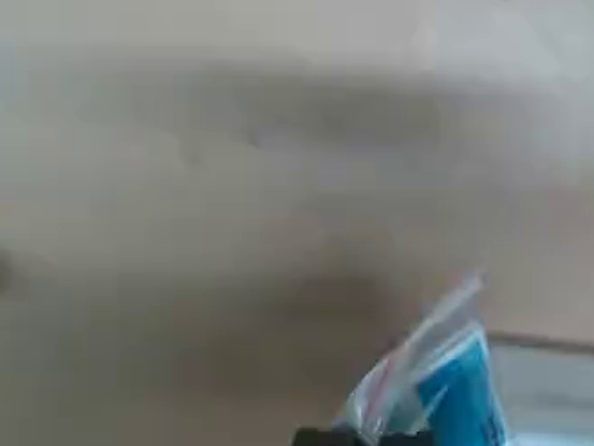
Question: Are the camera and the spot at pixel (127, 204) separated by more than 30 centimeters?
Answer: Yes

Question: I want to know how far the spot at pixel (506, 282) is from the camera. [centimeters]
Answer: Approximately 35.4 centimeters

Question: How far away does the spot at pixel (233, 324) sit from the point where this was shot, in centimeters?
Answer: Approximately 38.6 centimeters

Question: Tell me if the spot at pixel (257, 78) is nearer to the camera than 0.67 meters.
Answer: Yes

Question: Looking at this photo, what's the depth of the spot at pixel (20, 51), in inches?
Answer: Approximately 15.1 inches

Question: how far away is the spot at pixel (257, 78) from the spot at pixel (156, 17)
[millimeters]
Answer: Approximately 58 millimeters

